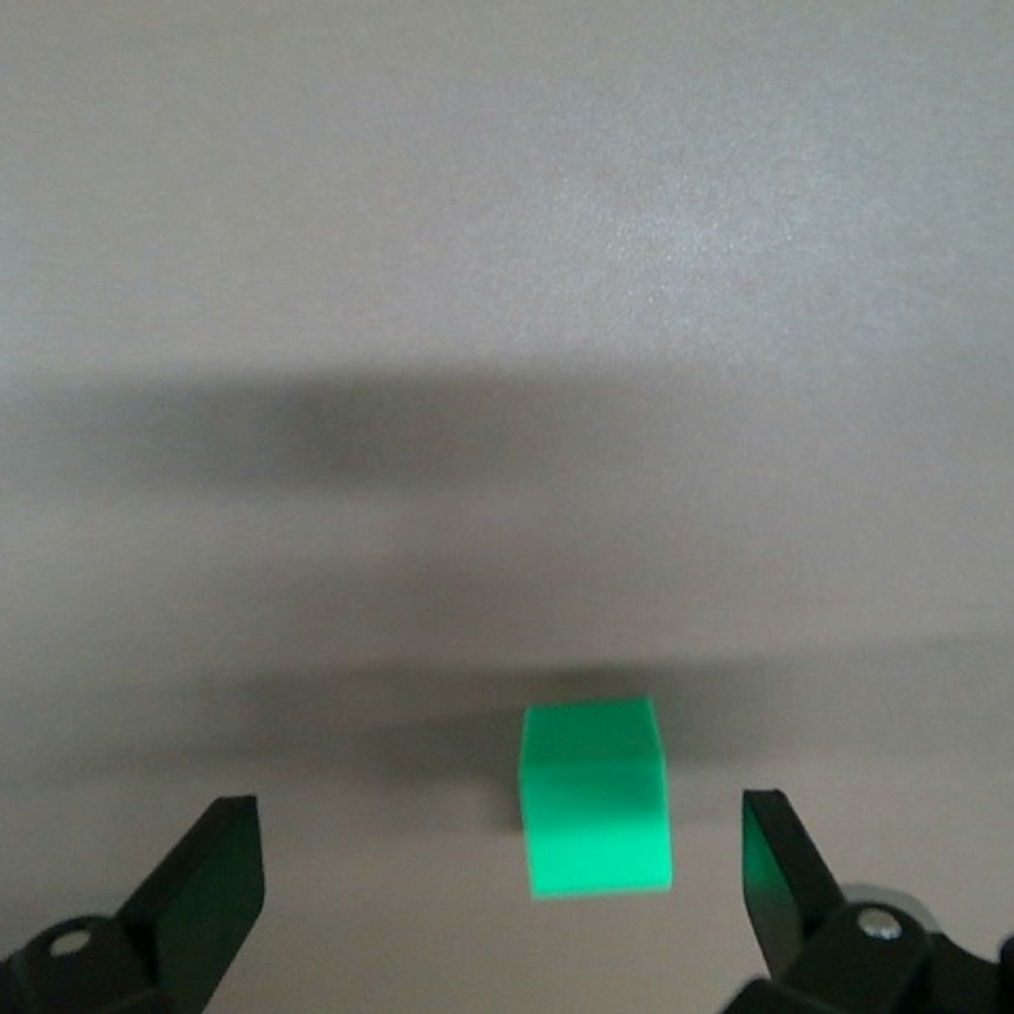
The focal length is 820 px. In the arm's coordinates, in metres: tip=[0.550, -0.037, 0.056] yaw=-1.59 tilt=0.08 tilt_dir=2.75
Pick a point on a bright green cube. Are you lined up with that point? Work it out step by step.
Bright green cube: at (590, 765)
Where the gripper would land: (521, 683)
Error right in the image ~ 0.018 m
Error up in the image ~ -0.009 m
Image right, in the arm's axes = (cos(yaw), sin(yaw)) = (cos(-1.59), sin(-1.59)) = (-0.019, -1.000)
Image up, in the arm's axes = (-sin(yaw), cos(yaw)) = (1.000, -0.019)
Move = error right * image right + error up * image up = 0.018 * (-0.019, -1.000) + (-0.009) * (1.000, -0.019) = (-0.009, -0.018) m
Target = tip + move = (0.550, -0.037) + (-0.009, -0.018) = (0.541, -0.055) m
Length of the move = sqrt((-0.009)**2 + (-0.018)**2) = 0.02012 m
Lined up (within 0.02 m)? 0.02012 >= 0.02, so no
